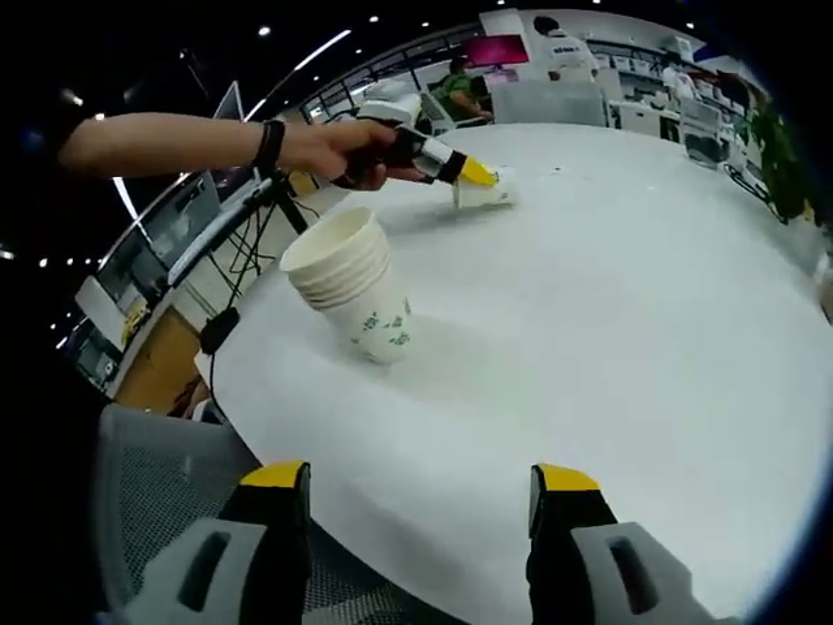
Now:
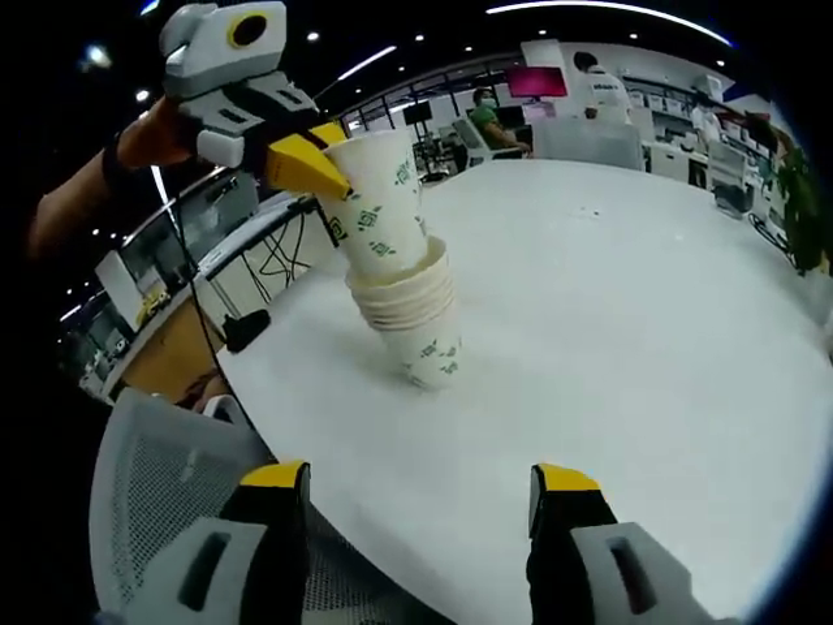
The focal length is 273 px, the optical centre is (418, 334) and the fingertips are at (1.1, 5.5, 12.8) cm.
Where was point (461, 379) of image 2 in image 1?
[417, 351]
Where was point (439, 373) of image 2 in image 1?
[390, 345]
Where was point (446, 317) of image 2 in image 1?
[382, 287]
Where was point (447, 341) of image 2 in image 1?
[391, 311]
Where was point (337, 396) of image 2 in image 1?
[302, 383]
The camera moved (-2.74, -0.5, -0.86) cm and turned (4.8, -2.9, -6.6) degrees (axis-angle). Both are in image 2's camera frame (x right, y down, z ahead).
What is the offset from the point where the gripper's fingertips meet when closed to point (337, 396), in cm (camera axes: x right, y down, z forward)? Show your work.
Same point in image 1: (302, 383)
Lens distortion: too large to triangulate
Depth by eye ~ 26.7 cm
Right of the camera ~ -8.3 cm
Down from the camera ~ 6.4 cm
Offset = (right, down, depth) - fingertips = (-8.3, 6.4, 26.7) - (1.1, 5.5, 12.8) = (-9.4, 0.9, 13.9) cm
Between the fingers? no
